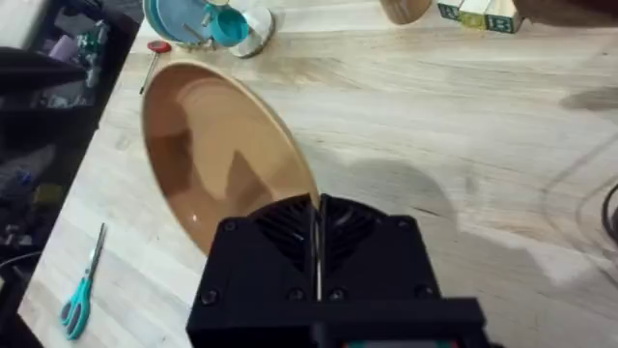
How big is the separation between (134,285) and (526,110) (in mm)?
639

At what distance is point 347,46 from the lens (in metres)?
0.519

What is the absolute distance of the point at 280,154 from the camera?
0.214 metres

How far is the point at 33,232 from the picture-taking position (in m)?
2.623

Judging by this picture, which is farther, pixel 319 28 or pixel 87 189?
pixel 87 189

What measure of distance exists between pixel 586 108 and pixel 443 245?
19.0cm

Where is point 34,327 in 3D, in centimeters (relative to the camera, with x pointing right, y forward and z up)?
(-59.1, 74.9, -33.6)

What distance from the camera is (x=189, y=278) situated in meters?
0.547

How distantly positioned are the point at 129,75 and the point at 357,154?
25.85 inches

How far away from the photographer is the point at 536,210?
337 millimetres

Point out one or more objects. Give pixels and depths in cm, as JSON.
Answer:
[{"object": "table", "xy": [463, 126], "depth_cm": 39.6}, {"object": "plate", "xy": [217, 154], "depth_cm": 23.8}]

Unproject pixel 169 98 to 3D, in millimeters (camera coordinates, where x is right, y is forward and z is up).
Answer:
(-94, 231, 46)

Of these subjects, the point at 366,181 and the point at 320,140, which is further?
the point at 320,140

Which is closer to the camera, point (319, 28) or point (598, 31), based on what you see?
point (598, 31)

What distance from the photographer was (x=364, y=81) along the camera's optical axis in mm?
484

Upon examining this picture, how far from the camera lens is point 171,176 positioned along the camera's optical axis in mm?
259

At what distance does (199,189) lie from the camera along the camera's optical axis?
25.8 centimetres

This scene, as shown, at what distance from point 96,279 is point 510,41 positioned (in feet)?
2.570
